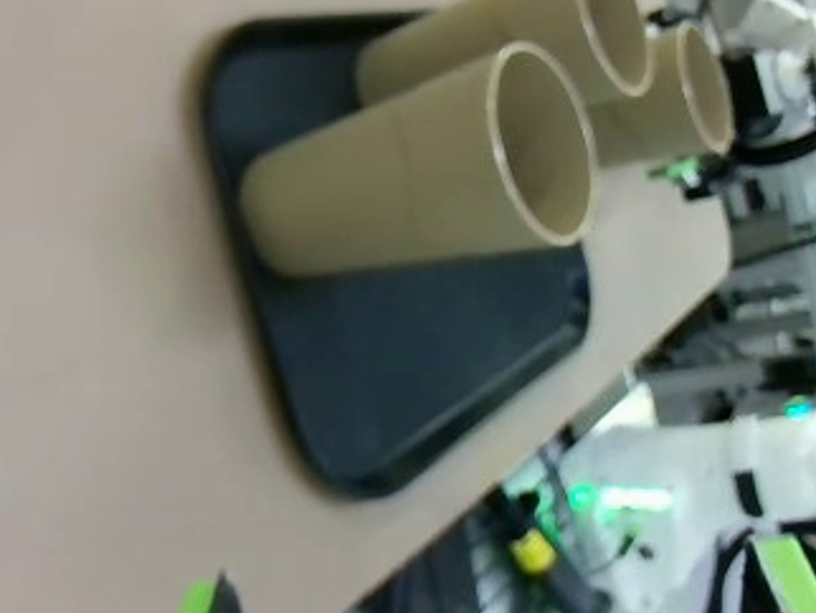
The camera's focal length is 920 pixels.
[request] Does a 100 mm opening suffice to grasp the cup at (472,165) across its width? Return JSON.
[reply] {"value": true}
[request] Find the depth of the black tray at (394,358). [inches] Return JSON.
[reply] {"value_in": 20.5}
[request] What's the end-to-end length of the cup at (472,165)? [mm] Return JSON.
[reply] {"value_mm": 165}
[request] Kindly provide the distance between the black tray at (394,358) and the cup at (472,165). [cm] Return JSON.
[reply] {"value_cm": 19.6}
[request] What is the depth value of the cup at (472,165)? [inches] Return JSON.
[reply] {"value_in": 13.9}
